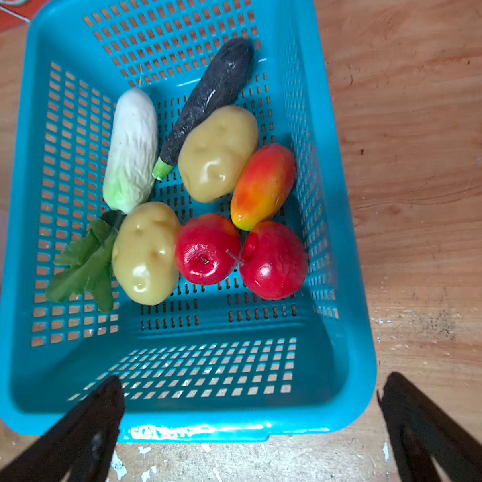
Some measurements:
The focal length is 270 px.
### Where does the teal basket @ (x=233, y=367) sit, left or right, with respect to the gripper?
Left

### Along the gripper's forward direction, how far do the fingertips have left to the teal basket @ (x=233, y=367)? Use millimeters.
~81 mm

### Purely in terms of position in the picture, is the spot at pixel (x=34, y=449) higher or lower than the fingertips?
Lower

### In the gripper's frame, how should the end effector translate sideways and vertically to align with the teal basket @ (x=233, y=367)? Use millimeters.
Left 15 mm / down 94 mm

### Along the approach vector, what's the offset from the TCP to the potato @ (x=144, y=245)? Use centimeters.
~15.8 cm

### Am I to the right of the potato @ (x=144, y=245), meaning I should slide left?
Yep

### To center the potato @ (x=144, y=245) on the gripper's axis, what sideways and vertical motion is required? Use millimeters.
Left 99 mm / down 35 mm

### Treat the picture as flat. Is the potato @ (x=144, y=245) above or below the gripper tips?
Above

